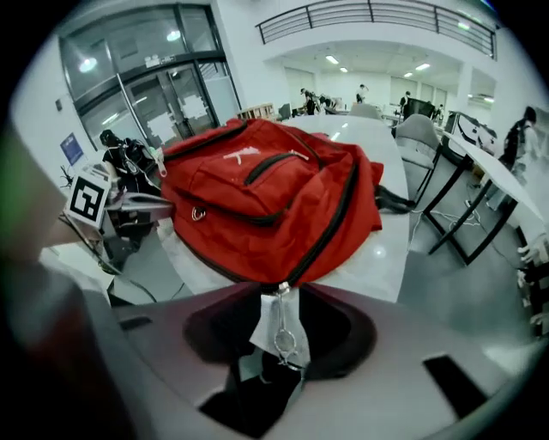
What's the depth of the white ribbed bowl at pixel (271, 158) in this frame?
White ribbed bowl not visible.
depth of the spot at pixel (357, 186)
6.7 inches.
Find the bag. Give the pixel, then the depth in inches.
(266, 206), 6.5 inches
Find the real distance, not the image one, between the spot at pixel (206, 242) and the spot at pixel (320, 258).
6.4 inches.
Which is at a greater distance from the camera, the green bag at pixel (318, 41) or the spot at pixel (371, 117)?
Not in frame.
